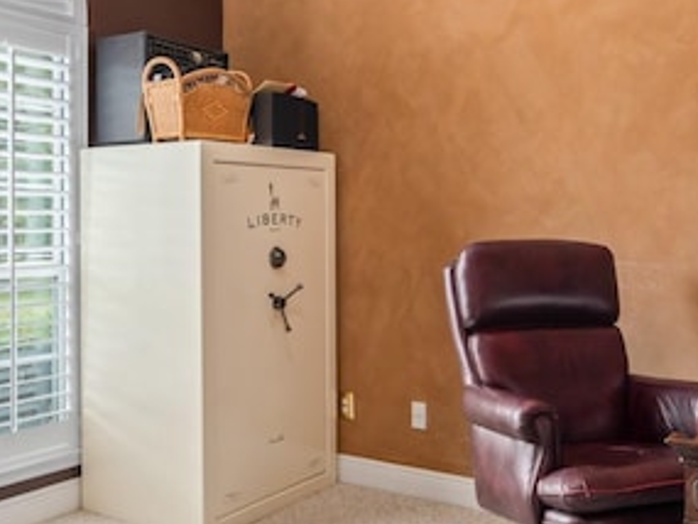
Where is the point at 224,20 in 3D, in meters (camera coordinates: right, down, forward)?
(-0.63, -1.20, 4.16)

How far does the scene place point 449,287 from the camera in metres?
2.90

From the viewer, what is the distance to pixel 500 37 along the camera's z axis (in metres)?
3.44

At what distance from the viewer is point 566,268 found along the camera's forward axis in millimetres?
2968

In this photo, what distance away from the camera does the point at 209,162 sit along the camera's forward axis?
3165 mm

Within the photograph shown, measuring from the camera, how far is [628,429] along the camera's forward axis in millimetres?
2909

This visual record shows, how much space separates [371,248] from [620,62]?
1.32 m

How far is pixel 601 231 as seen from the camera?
3274mm

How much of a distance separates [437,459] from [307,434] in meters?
0.57

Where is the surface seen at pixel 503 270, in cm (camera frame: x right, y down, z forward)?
(52, 3, 287)

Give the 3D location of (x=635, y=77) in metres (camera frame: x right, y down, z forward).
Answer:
(1.06, -0.69, 3.15)

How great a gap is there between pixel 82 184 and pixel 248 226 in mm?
718

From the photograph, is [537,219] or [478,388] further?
[537,219]

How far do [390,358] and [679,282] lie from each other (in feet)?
4.16

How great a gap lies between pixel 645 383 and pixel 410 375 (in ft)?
3.69

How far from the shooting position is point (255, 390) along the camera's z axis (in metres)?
3.43

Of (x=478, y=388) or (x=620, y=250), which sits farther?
(x=620, y=250)

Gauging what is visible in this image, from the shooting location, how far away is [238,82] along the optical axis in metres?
3.42

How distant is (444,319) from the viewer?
3.65 meters

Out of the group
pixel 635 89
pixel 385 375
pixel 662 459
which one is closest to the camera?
pixel 662 459

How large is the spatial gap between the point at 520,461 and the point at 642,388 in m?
0.67

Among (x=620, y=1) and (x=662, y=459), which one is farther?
(x=620, y=1)

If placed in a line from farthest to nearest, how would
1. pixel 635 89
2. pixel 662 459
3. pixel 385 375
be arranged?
pixel 385 375 > pixel 635 89 > pixel 662 459
